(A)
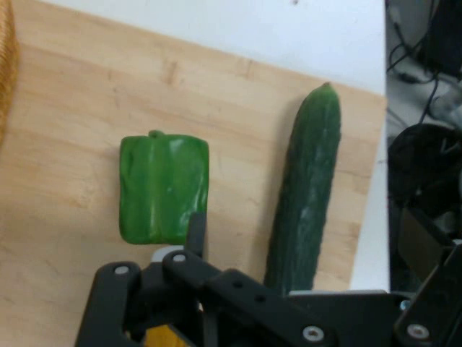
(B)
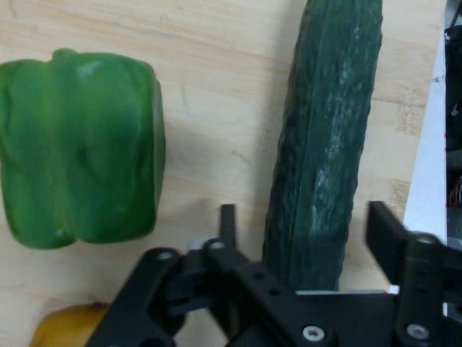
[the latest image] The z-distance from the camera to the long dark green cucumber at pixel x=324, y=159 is 0.188 meters.
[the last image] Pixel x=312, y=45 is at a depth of 0.194 meters.
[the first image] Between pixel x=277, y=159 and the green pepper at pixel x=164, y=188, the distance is 0.111 meters.
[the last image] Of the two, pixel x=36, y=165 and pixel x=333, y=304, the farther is pixel x=36, y=165.
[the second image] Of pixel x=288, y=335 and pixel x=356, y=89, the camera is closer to pixel x=288, y=335.
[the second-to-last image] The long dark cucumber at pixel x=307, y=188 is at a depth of 0.319 meters.
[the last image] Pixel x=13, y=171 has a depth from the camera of 0.169 meters.
